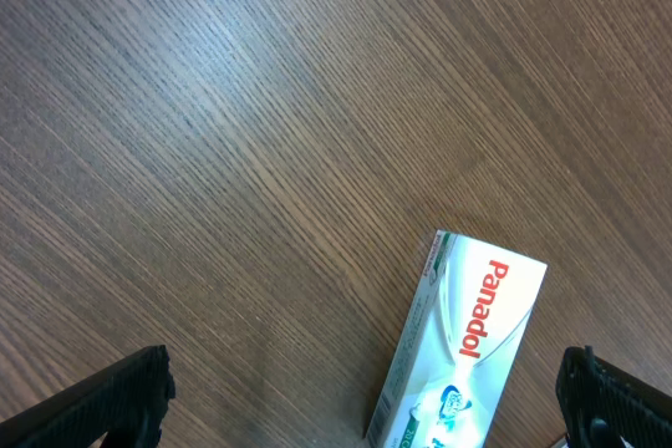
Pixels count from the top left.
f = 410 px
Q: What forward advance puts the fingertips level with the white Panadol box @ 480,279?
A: approx. 89 mm
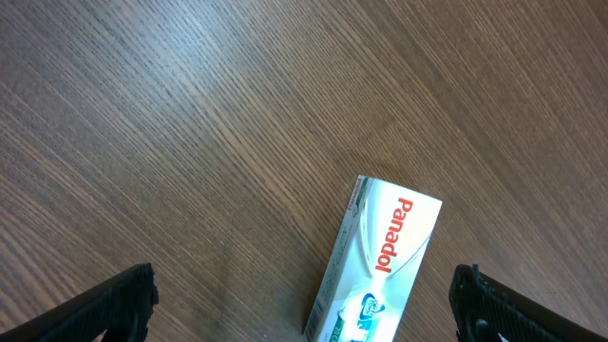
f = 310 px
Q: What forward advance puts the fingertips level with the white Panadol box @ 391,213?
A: approx. 89 mm
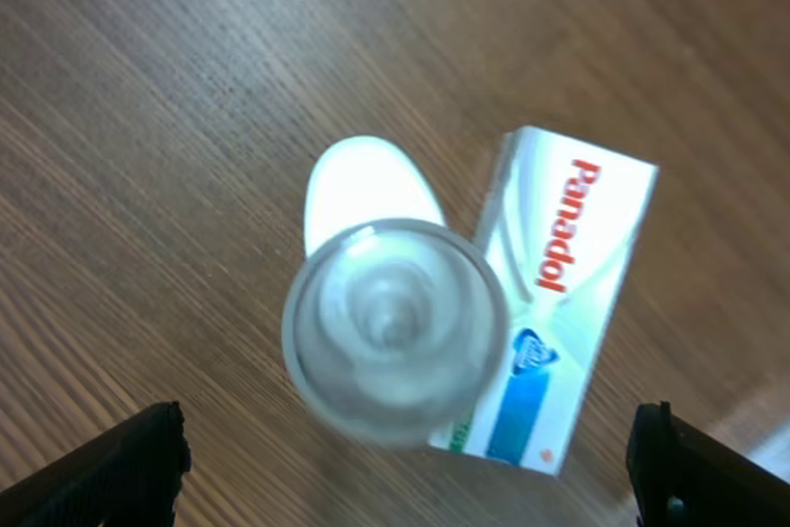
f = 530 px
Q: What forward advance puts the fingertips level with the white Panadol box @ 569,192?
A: approx. 106 mm
